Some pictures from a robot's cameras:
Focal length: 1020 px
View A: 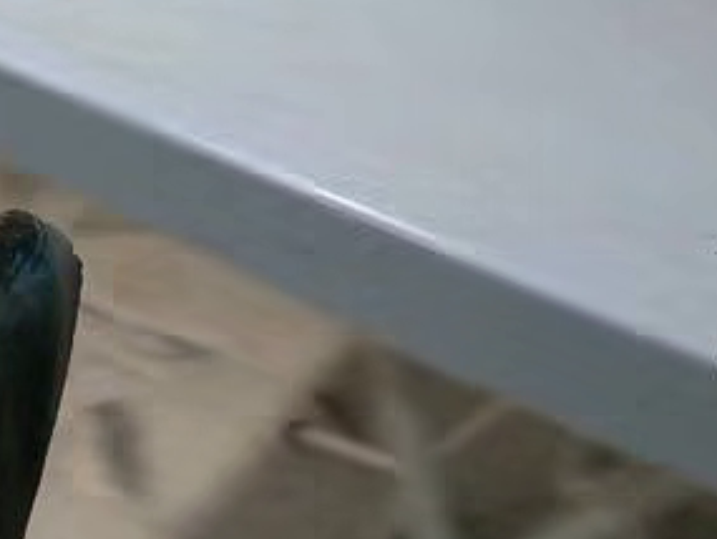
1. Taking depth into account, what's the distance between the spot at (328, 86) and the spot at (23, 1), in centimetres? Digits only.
12.8
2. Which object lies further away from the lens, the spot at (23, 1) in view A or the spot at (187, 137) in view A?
spot at (23, 1) in view A
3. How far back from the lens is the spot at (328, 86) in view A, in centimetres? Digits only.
36.4
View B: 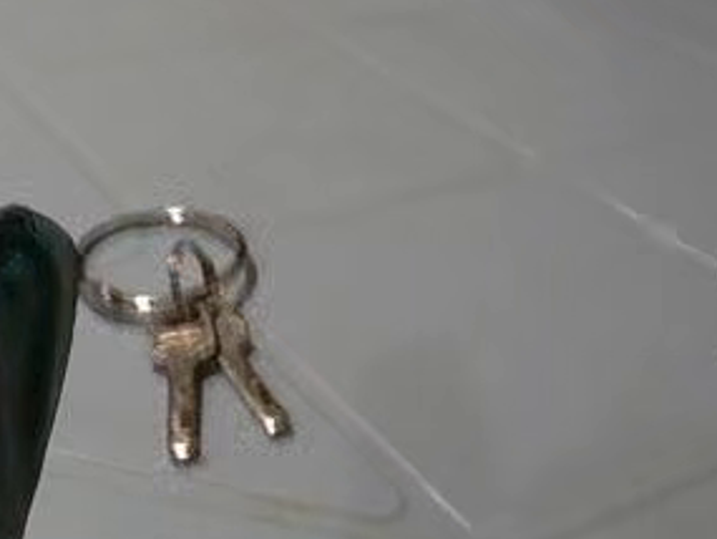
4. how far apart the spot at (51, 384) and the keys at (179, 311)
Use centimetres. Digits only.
14.1
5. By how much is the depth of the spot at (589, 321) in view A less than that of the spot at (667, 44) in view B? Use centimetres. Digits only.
11.7
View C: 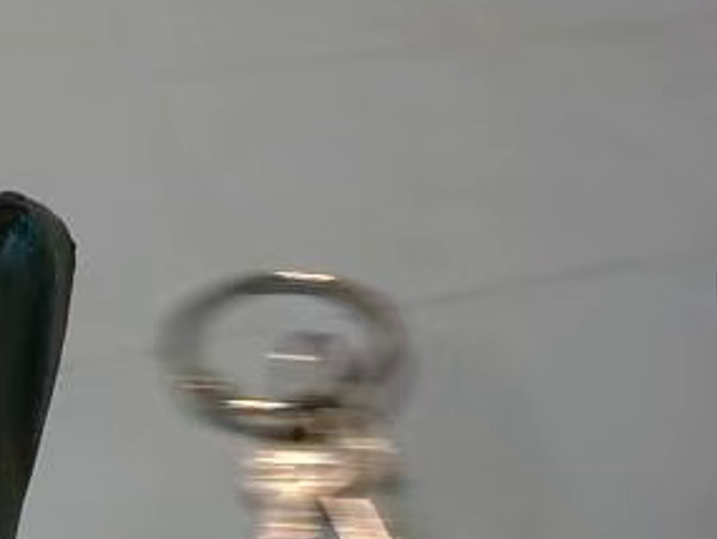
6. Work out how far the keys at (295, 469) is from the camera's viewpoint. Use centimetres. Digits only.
18.0
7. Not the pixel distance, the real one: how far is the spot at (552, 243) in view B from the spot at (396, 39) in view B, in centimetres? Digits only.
13.5
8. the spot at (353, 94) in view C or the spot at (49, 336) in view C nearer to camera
spot at (49, 336) in view C
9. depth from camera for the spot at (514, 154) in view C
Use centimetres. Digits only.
27.0
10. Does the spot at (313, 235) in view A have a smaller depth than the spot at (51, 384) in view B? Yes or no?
no
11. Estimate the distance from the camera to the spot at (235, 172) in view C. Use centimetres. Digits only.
25.5
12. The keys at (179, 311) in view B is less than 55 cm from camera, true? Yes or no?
yes
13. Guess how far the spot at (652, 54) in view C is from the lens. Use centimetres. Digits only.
32.5
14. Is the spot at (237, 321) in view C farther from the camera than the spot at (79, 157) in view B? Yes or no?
no
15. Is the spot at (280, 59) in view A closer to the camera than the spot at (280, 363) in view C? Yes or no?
no
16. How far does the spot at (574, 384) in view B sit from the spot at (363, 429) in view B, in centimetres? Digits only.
5.1
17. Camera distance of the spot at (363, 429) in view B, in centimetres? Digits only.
21.6
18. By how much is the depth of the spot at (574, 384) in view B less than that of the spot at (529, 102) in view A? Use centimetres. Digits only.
15.3
